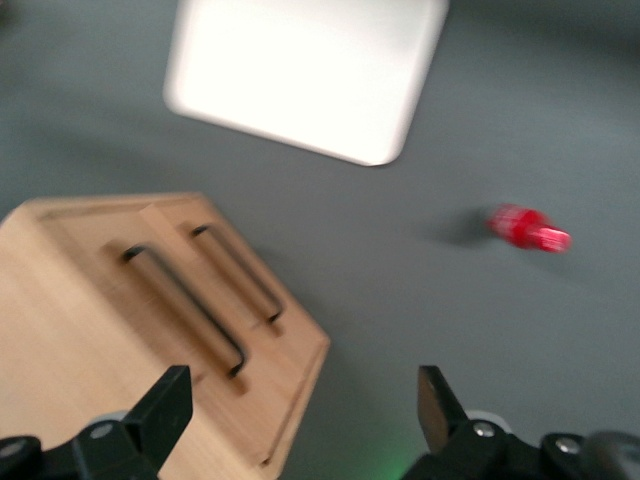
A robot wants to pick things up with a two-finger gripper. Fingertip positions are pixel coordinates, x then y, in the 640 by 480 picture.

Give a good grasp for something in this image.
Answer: [[538, 266], [540, 206]]

